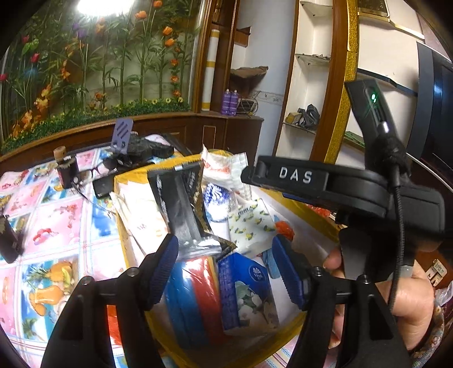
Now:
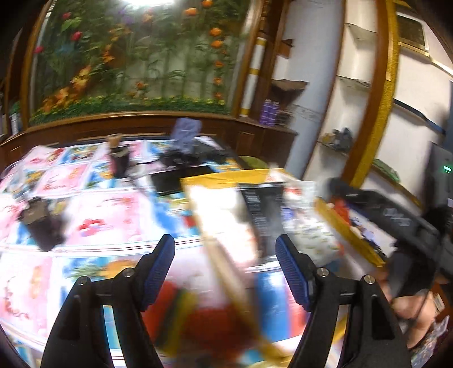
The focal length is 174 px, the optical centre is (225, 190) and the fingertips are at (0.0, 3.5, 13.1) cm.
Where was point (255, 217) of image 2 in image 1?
[161, 203]
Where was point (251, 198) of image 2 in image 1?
[158, 184]
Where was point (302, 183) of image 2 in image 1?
[229, 159]
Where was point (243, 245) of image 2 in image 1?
[156, 235]
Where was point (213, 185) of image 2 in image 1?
[145, 180]
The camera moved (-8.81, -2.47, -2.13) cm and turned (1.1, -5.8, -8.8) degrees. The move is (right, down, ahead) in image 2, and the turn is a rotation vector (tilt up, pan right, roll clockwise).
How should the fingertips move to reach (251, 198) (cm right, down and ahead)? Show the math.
Match in image 1: (158, 184)
Lens distortion: small
Corrected for the turn = (158, 184) rotated by (-1.1, 5.8, 8.8) degrees = (179, 179)
Shift in x = 179 − 251 = -72 px
Pixels from centre = 179 − 225 = -46 px
Depth = (focal length × move right − pixels from centre × move ahead) ÷ shift = (174 × (-8.81) − (-46) × (-2.13)) ÷ (-72) = (-1532.94 − 97.98) ÷ (-72) = -1630.92 ÷ (-72) = 22.7 cm
Right of the camera = (x − centre x) × depth ÷ focal length = (251 − 225) × 22.7 ÷ 174 = 3.4 cm
Down from the camera = (y − centre y) × depth ÷ focal length = (198 − 190) × 22.7 ÷ 174 = 1.0 cm
From the fingertips = (right, down, depth) − fingertips = (3.4, 1.0, 22.7) − (0.0, 3.5, 13.1) = (3.4, -2.5, 9.6) cm
Between the fingers? no
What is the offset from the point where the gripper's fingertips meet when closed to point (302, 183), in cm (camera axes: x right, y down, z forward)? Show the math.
Match in image 1: (229, 159)
Lens distortion: too large to triangulate
Depth by eye ≈ 26.4 cm
Right of the camera ≈ 12.6 cm
Down from the camera ≈ -1.1 cm
From the fingertips = (right, down, depth) − fingertips = (12.6, -1.1, 26.4) − (0.0, 3.5, 13.1) = (12.6, -4.6, 13.3) cm
Between the fingers? no
